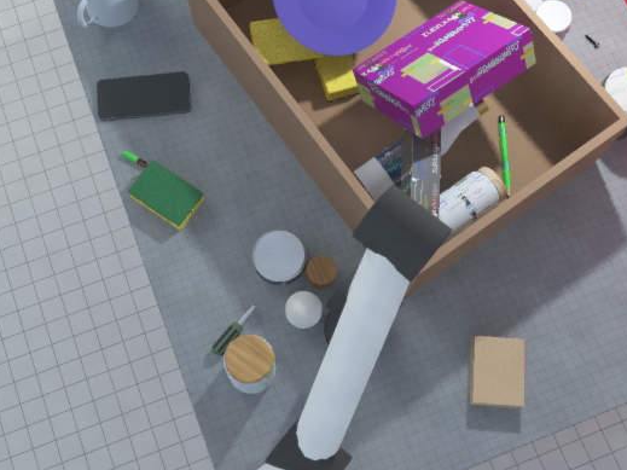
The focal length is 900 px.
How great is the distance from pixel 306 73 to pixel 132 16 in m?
0.32

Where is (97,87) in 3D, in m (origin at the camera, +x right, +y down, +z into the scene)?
(-0.365, -0.249, 1.498)

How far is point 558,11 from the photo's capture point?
1422mm

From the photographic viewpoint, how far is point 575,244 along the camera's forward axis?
1.45 m

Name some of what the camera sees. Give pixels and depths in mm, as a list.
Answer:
- cylinder [321, 272]: 1394 mm
- jar [250, 364]: 1266 mm
- ball [303, 309]: 1354 mm

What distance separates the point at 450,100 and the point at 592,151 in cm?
22.9

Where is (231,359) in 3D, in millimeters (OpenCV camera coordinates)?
(-116, 174, 1268)

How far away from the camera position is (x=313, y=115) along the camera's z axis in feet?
4.92

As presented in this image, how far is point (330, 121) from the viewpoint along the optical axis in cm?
149.7

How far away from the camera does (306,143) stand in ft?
4.47

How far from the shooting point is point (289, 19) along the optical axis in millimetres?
1412

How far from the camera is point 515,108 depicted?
1513mm

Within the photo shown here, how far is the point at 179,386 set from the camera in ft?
6.96

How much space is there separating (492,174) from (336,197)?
0.808 ft
